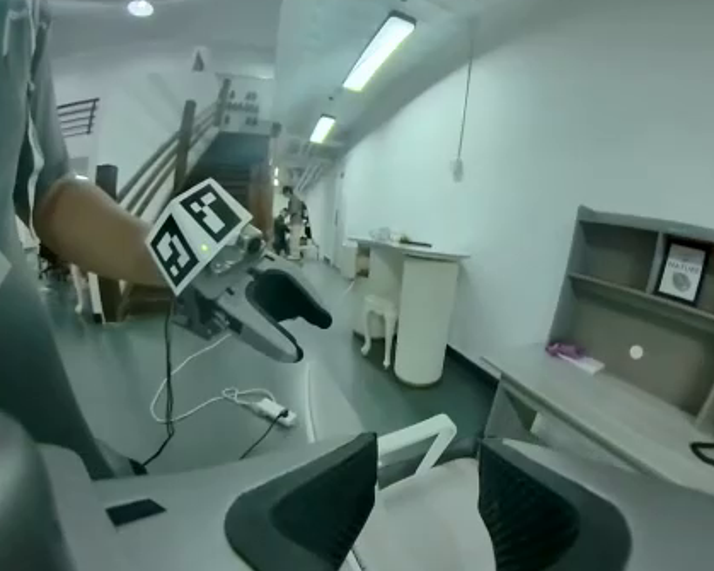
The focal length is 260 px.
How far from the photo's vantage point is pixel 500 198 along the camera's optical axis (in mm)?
1272

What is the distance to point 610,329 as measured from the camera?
66.3 cm

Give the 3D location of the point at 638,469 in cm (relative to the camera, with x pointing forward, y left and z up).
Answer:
(26.8, -61.5, -43.0)

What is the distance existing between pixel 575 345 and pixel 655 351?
0.340m

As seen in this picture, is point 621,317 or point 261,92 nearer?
point 621,317

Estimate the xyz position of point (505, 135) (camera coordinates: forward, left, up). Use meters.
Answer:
(1.210, -0.800, 0.899)

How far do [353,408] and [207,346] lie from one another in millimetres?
1151

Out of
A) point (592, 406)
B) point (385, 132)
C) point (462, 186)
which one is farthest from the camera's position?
point (385, 132)

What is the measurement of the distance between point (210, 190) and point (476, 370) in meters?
1.620

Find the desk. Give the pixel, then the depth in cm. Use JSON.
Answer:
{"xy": [634, 413], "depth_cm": 40.2}

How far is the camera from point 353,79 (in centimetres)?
220.4

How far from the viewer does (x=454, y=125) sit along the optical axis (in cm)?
167.0

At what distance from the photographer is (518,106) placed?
109.6 centimetres

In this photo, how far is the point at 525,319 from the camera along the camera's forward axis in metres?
1.094

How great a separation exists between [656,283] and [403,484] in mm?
1051

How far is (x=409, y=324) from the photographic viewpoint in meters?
1.340

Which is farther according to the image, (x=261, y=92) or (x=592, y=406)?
(x=261, y=92)

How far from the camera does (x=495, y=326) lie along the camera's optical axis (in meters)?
1.297
